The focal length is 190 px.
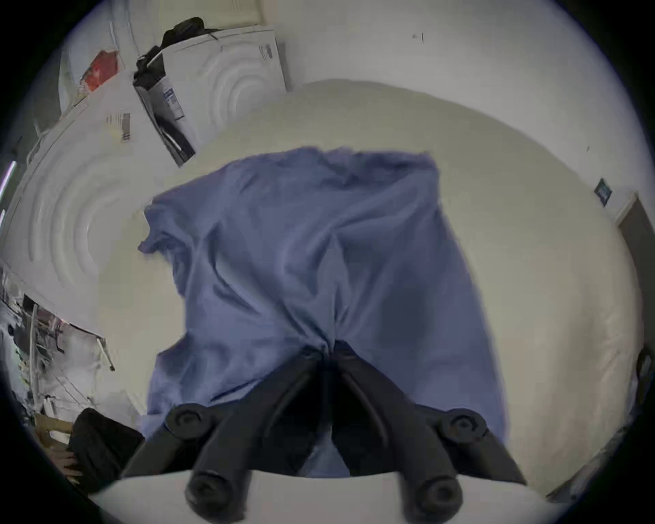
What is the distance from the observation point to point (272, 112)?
0.43 metres

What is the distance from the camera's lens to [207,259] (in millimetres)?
185

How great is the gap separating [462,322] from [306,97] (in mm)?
715

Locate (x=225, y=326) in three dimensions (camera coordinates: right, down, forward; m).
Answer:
(-0.100, 0.062, 0.165)

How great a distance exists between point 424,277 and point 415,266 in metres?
0.01

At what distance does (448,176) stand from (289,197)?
0.22 metres

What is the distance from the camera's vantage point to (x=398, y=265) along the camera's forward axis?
0.569 ft

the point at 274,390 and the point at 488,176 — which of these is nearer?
the point at 274,390

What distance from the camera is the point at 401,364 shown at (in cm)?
14.4

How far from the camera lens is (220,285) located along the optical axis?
0.577 ft

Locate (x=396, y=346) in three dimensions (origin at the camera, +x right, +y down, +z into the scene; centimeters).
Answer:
(5.9, 7.2, 15.0)

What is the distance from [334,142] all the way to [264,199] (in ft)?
0.55

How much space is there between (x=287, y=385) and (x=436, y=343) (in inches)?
5.46

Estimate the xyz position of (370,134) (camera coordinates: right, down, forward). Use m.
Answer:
(0.077, -0.231, 0.293)

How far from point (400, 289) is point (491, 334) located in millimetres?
107

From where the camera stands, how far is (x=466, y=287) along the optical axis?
0.16 m

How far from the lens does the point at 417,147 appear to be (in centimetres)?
26.4

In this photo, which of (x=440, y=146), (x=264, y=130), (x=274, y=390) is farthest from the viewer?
(x=264, y=130)

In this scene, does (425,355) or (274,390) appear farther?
(425,355)

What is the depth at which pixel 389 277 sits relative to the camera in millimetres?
170

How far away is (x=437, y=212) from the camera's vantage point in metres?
0.19

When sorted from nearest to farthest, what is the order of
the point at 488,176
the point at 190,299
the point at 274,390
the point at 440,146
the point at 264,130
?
the point at 274,390
the point at 190,299
the point at 488,176
the point at 440,146
the point at 264,130

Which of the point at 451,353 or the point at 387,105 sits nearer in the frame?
the point at 451,353
